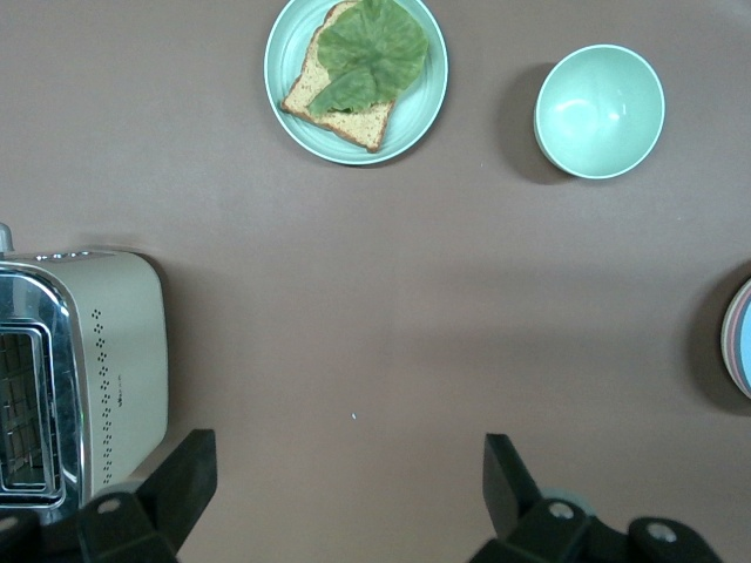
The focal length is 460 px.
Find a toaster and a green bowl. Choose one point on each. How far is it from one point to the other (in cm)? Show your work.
Toaster: at (82, 311), depth ≈ 38.5 cm
Green bowl: at (601, 100), depth ≈ 50.0 cm
Gap across the image ≈ 54.9 cm
Depth gap = 50.0 - 38.5 = 11.5 cm
Distance = √(gap across the image² + depth gap²) = √(54.9² + 11.5²) = 56.1 cm
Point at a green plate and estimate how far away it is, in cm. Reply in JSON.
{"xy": [415, 110], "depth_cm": 50.6}
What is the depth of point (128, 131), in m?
0.52
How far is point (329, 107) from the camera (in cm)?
48.0
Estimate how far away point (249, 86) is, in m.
0.51
